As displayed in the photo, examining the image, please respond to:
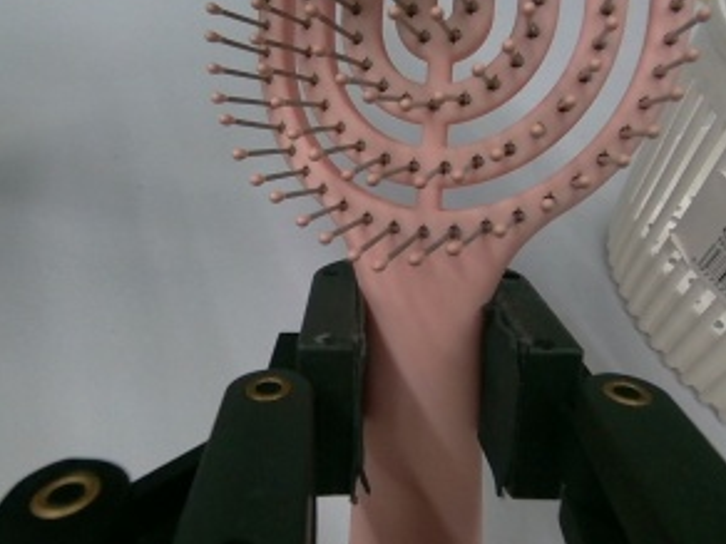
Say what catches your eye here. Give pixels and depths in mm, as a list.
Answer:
- handle (426,376): 78 mm

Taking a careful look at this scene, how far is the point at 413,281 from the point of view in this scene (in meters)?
0.077

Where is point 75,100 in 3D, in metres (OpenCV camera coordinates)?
(-0.148, -0.088, 0.275)

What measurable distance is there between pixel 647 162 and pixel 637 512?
0.523 feet

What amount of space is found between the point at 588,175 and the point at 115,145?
23.9 centimetres

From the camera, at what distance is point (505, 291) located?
0.086m

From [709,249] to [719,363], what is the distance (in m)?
0.037

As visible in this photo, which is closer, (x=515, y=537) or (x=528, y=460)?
(x=528, y=460)

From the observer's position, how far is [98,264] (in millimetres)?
213

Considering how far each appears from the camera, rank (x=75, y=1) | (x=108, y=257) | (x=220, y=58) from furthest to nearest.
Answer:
(x=75, y=1) → (x=220, y=58) → (x=108, y=257)

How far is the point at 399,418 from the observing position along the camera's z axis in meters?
0.081

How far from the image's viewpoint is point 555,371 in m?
0.070

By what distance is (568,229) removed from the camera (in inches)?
9.06

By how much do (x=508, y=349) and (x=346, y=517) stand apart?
0.108 m

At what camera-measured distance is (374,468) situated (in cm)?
8.4

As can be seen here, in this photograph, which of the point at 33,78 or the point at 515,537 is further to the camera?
the point at 33,78

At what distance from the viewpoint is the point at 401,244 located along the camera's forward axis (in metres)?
0.076

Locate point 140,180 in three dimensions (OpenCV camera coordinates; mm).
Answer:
(-100, -41, 241)
